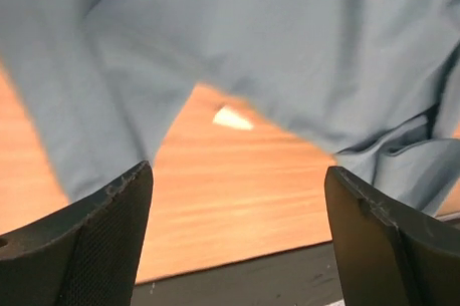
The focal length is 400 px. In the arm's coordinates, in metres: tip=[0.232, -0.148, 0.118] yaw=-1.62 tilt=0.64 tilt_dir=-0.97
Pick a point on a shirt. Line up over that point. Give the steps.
Shirt: at (309, 11)
Where the gripper would land: (149, 79)
Offset right in the image ≈ 0.113 m
Offset up in the image ≈ 0.027 m
Image right, in the arm's axes = (cos(yaw), sin(yaw)) = (cos(-1.62), sin(-1.62)) = (-0.049, -0.999)
Image up, in the arm's axes = (-sin(yaw), cos(yaw)) = (0.999, -0.049)
Move = offset right × image right + offset up × image up = 0.113 × (-0.049, -0.999) + 0.027 × (0.999, -0.049) = (0.021, -0.114) m
New position = tip + move = (0.232, -0.148) + (0.021, -0.114) = (0.253, -0.262) m
Length of the move = √(0.021² + (-0.114)²) = 0.116 m
Lined up already (within 0.02 m)? 0.116 ≥ 0.02, so no
